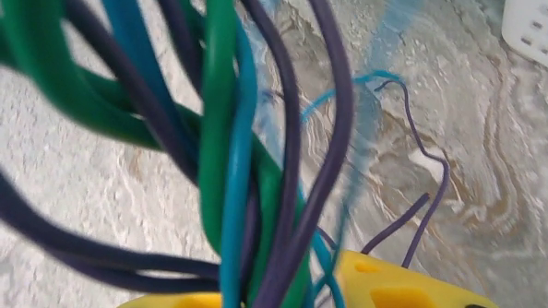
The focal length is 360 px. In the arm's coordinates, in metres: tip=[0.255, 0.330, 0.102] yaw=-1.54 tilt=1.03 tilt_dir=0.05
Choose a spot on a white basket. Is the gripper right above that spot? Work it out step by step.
White basket: at (546, 22)
Going straight down, the gripper lands at: (300, 269)
Error right in the image: about 0.135 m
Error up in the image: about 0.134 m
Image right, in the arm's axes = (cos(yaw), sin(yaw)) = (cos(-1.54), sin(-1.54)) = (0.031, -1.000)
Image up, in the arm's axes = (-sin(yaw), cos(yaw)) = (1.000, 0.031)
Move = error right * image right + error up * image up = 0.135 * (0.031, -1.000) + 0.134 * (1.000, 0.031) = (0.138, -0.131) m
Goal = tip + move = (0.255, 0.330) + (0.138, -0.131) = (0.393, 0.199) m
Length of the move = sqrt(0.138^2 + (-0.131)^2) = 0.190 m
Lined up (within 0.02 m)? 0.190 >= 0.02, so no
